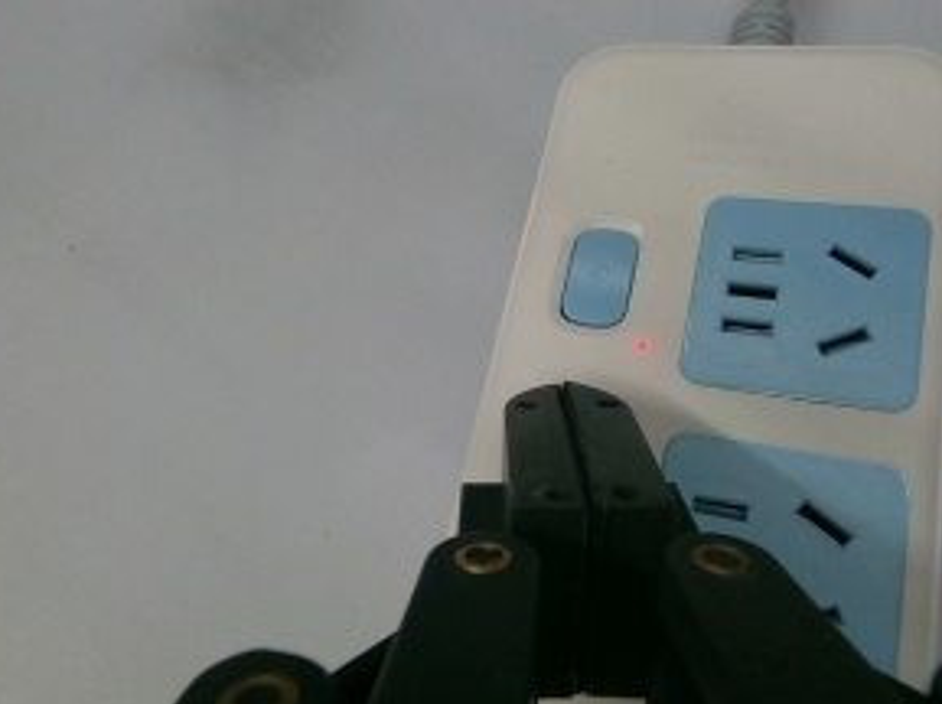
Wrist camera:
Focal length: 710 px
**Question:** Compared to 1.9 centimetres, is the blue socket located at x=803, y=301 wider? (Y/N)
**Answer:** Y

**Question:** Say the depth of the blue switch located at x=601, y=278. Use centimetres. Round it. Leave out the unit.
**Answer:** 12

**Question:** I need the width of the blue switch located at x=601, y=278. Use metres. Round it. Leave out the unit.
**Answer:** 0.01

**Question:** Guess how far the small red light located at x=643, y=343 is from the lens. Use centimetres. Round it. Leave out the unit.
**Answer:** 11

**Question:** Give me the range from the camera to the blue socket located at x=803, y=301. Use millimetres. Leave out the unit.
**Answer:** 110

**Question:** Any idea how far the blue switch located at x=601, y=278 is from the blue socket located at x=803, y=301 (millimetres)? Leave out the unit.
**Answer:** 32

